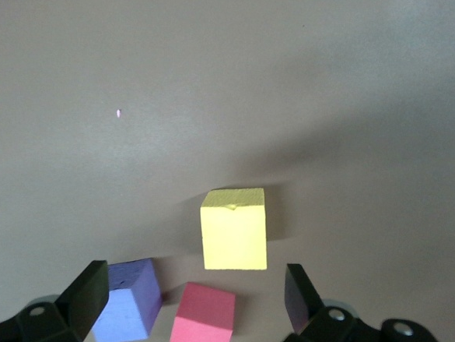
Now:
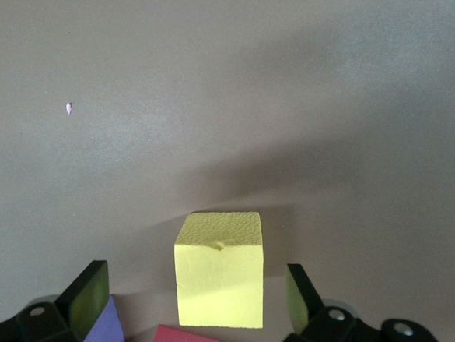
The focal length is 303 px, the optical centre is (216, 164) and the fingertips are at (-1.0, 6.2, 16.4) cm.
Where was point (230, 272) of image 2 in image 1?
[241, 227]
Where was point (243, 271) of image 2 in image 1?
[251, 225]
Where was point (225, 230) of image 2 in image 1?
[238, 198]
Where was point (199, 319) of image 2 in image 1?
[219, 264]
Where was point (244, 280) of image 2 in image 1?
[251, 233]
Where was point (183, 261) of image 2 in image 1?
[207, 219]
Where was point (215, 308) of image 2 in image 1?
[230, 255]
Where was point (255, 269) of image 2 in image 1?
[259, 223]
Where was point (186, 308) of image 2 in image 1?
[209, 255]
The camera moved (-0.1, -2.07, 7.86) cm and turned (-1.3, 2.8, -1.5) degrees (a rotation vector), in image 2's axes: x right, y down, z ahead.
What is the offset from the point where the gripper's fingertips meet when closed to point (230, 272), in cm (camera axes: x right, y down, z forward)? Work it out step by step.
Same point in image 1: (241, 227)
Lens distortion: small
Without the rotation = (241, 227) rotated by (1.3, -2.8, 1.5) degrees = (225, 220)
Shift in y = 220 − 272 = -52 px
Pixels from centre = 220 − 164 = 56 px
Depth = (focal length × move down − pixels from centre × move ahead) / shift = (303 × (-2.07) − 56 × 7.86) / (-52) = (-627.21 − 440.16) / (-52) = -1067.37 / (-52) = 20.5 cm
Right of the camera = (x − centre x) × depth / focal length = (230 − 216) × 20.5 / 303 = 0.9 cm
Down from the camera = (y − centre y) × depth / focal length = (272 − 164) × 20.5 / 303 = 7.3 cm
From the fingertips = (right, down, depth) − fingertips = (0.9, 7.3, 20.5) − (-1.0, 6.2, 16.4) = (1.9, 1.1, 4.1) cm
Between the fingers? no
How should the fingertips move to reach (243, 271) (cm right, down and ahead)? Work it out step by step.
Same point in image 1: (251, 225)
Lens distortion: small
Without the rotation = (251, 225) rotated by (1.3, -2.8, 1.5) degrees = (234, 218)
Shift in y = 218 − 271 = -53 px
Pixels from centre = 218 − 164 = 54 px
Depth = (focal length × move down − pixels from centre × move ahead) / shift = (303 × (-2.07) − 54 × 7.86) / (-53) = (-627.21 − 424.44) / (-53) = -1051.65 / (-53) = 19.8 cm
Right of the camera = (x − centre x) × depth / focal length = (243 − 216) × 19.8 / 303 = 1.8 cm
Down from the camera = (y − centre y) × depth / focal length = (271 − 164) × 19.8 / 303 = 7.0 cm
From the fingertips = (right, down, depth) − fingertips = (1.8, 7.0, 19.8) − (-1.0, 6.2, 16.4) = (2.8, 0.8, 3.4) cm
Between the fingers? no
